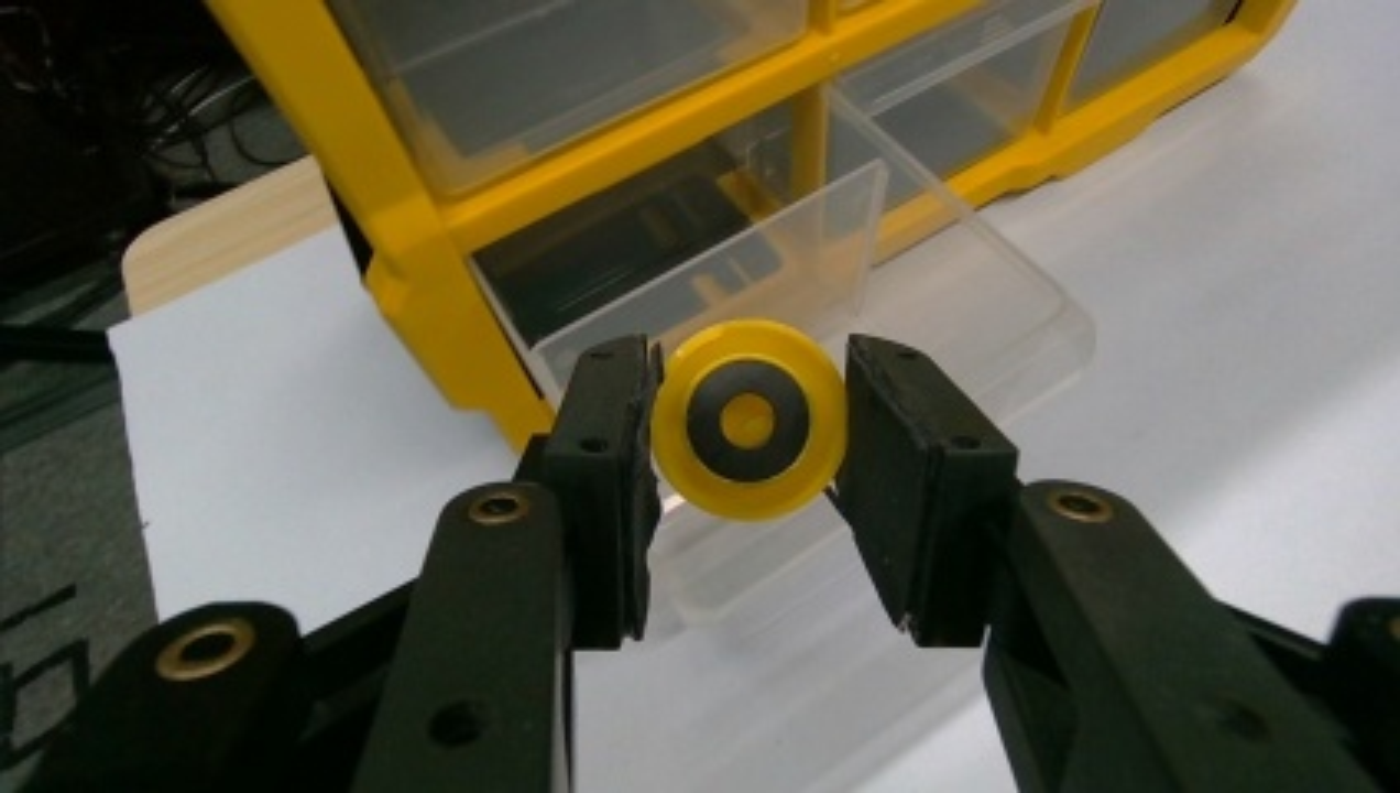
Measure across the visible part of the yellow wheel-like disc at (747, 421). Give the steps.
True span: about 2.5 cm
Edges: (747, 322), (747, 517)
Span in the image = 517 - 322 = 195 px
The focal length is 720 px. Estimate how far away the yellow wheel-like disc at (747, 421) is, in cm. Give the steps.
Depth = focal length * true span / span in the image = 720 * 2.5 / 195 = 9.2 cm
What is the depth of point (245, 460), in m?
0.29
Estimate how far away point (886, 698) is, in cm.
22.1
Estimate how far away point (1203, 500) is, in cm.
24.4
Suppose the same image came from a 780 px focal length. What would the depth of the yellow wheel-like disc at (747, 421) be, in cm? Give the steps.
Depth = focal length * true span / span in the image = 780 * 2.5 / 195 = 10.0 cm
